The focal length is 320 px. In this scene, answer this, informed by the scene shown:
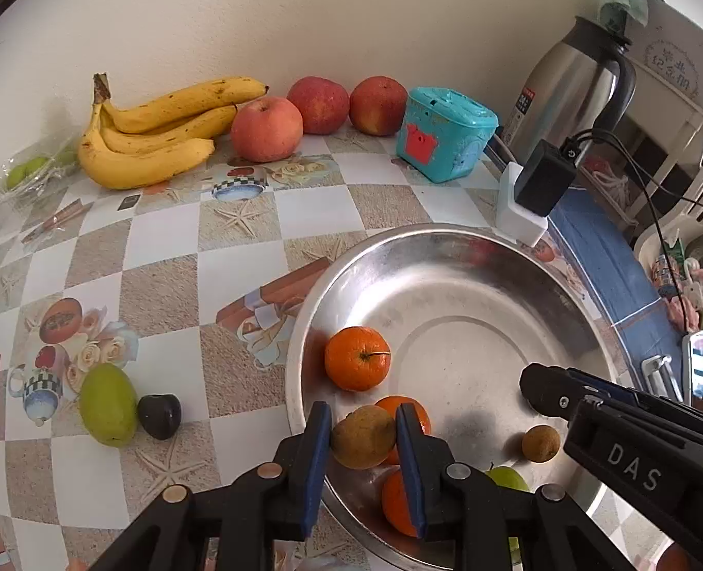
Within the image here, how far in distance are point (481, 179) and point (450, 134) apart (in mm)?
102

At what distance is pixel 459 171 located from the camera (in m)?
0.319

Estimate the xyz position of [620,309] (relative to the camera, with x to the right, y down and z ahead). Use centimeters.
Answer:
(30.8, 1.5, 26.8)

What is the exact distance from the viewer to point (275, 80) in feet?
1.154

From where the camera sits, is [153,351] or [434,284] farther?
[434,284]

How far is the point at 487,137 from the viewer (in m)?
0.292

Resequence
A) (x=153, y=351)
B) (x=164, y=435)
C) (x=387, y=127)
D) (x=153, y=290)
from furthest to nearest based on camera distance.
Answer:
(x=387, y=127) > (x=153, y=290) > (x=153, y=351) > (x=164, y=435)

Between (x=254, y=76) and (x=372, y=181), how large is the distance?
9.17 inches

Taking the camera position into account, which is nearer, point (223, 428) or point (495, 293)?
point (223, 428)

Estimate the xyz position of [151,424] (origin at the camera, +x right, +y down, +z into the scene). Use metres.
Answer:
(-0.110, 0.072, 0.136)

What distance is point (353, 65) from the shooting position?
0.362 metres

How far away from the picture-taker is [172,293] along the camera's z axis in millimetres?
202

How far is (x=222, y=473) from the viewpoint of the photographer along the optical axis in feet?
0.468

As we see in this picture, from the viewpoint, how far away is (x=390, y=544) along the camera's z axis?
4.21 inches

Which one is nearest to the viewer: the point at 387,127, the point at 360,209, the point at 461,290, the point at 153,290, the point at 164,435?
the point at 164,435

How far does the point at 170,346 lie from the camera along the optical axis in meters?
0.180

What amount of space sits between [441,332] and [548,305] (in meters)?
0.101

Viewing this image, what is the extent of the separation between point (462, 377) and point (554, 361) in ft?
0.293

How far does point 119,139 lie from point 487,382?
1.411 ft

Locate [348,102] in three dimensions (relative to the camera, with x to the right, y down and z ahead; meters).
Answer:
(-0.005, -0.218, 0.331)

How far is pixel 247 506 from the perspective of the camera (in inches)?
2.29

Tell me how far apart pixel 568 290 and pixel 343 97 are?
12.08 inches
